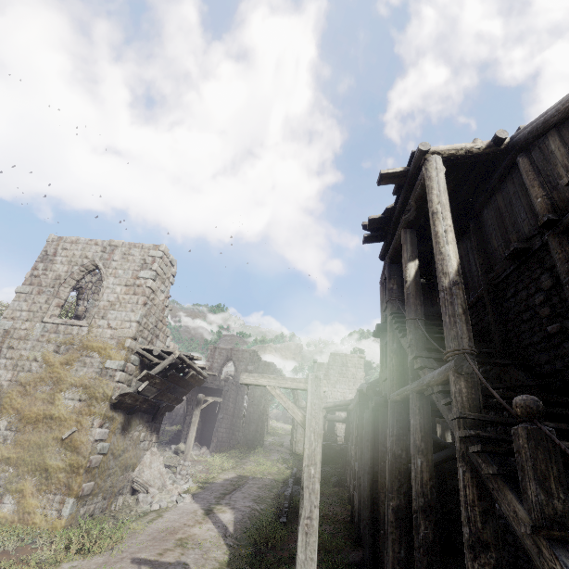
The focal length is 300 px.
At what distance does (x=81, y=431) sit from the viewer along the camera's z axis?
10905 mm

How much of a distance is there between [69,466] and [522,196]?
1600 centimetres

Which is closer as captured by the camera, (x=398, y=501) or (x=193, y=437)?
(x=398, y=501)

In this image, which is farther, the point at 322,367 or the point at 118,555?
the point at 322,367

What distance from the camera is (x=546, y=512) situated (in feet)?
9.36

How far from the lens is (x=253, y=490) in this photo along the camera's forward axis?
16590 mm

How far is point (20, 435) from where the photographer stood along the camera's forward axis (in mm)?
10865

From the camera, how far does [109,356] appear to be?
1218 centimetres

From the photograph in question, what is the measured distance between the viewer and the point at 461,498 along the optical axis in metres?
4.26

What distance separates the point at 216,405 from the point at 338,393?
1403 cm

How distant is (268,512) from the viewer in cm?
1356

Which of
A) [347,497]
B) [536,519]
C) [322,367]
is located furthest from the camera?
[322,367]

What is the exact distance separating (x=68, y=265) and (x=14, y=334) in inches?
141

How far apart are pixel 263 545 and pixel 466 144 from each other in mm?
14042

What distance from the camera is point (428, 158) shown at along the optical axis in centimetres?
747

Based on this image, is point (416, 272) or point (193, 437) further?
point (193, 437)

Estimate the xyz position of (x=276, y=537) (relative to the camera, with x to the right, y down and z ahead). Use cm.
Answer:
(-28, 879, 1037)

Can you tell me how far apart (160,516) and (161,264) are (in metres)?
10.4

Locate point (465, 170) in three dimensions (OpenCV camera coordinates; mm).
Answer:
(4918, -3107, 8023)

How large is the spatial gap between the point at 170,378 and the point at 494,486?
1281cm

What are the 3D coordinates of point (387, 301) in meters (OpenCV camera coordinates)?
(3.70, 0.62, 10.63)

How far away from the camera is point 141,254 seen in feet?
47.6

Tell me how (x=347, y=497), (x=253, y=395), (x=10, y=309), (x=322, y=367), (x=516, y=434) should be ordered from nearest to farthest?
(x=516, y=434) < (x=10, y=309) < (x=347, y=497) < (x=253, y=395) < (x=322, y=367)
